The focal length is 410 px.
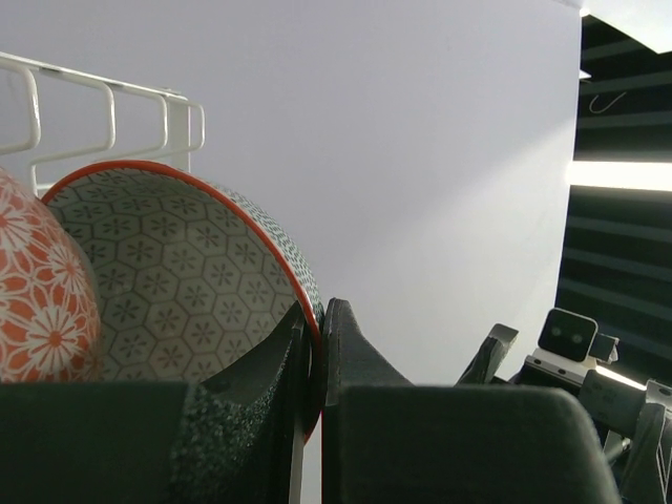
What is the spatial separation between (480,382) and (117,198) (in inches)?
9.89

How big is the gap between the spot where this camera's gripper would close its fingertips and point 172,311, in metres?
0.072

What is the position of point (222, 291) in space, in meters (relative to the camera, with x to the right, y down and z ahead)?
(-0.051, 0.014, 0.176)

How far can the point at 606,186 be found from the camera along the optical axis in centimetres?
163.3

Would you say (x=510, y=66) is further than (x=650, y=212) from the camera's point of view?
No

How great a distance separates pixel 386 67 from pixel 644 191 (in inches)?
56.82

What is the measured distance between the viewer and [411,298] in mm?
669

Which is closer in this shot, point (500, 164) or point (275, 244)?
point (275, 244)

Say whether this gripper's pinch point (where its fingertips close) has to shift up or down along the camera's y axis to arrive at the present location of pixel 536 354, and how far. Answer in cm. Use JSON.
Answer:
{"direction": "down", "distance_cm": 7.2}

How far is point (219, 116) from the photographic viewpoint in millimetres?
499

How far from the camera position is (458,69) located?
629 millimetres

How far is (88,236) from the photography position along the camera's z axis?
15.7cm

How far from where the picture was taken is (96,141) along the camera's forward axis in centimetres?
45.0

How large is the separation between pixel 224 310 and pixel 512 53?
693 mm

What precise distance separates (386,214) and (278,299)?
1.556ft

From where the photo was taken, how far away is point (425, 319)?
69.0 cm

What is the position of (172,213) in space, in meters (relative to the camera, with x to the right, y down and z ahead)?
(-0.065, -0.017, 0.160)

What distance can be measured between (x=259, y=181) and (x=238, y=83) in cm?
12.0

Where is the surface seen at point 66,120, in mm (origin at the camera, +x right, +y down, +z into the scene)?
(-291, -146, 433)

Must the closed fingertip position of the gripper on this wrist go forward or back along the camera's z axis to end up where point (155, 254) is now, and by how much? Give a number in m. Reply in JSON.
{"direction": "forward", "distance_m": 0.022}

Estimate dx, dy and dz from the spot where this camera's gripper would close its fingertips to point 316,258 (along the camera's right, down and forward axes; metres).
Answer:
(-0.026, -0.017, 0.439)

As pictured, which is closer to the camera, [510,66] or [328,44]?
[328,44]

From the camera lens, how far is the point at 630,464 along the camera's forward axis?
24.5 centimetres

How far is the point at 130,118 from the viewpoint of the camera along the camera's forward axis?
45.9 centimetres

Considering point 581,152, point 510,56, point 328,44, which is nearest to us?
point 328,44

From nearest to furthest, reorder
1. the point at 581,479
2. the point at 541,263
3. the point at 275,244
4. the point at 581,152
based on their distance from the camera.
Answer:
the point at 581,479 < the point at 275,244 < the point at 541,263 < the point at 581,152

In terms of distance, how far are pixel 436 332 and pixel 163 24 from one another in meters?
0.586
